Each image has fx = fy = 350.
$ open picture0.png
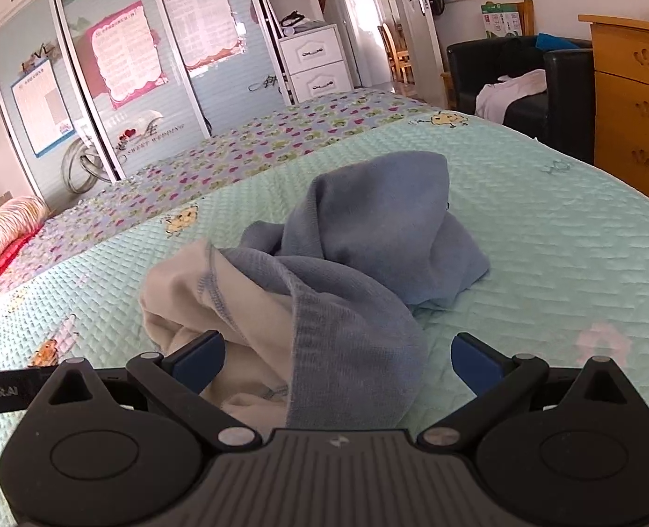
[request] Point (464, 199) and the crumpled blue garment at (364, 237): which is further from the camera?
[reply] Point (464, 199) is further away.
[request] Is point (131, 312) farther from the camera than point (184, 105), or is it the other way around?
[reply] It's point (184, 105).
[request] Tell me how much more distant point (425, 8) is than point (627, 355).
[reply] That's about 1.584 m.
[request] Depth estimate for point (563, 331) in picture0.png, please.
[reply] I'd estimate 0.214 m.
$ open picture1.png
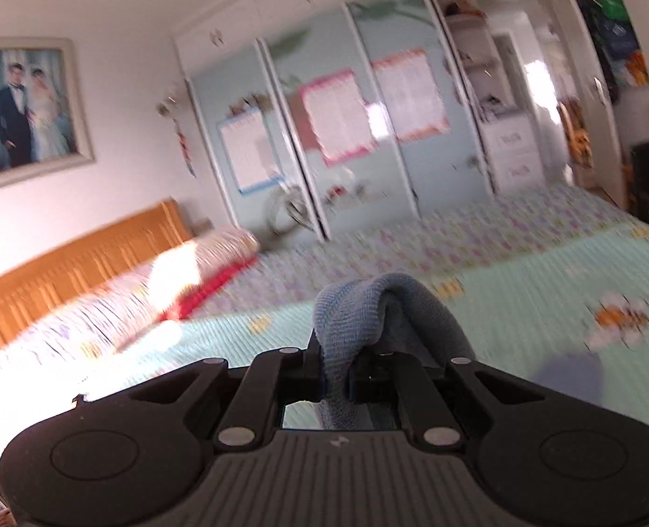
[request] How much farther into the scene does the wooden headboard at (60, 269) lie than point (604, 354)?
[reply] That's about 0.903 m.
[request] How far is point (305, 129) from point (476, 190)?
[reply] roughly 1.328 m
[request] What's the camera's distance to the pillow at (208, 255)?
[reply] 1.669 m or so.
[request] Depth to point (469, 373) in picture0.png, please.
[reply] Its depth is about 0.108 m.
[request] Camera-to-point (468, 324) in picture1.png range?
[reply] That's 0.670 m.
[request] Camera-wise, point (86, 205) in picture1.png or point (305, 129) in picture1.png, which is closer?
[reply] Point (86, 205) in picture1.png is the nearer one.
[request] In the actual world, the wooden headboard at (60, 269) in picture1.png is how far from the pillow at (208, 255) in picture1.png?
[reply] roughly 0.779 m
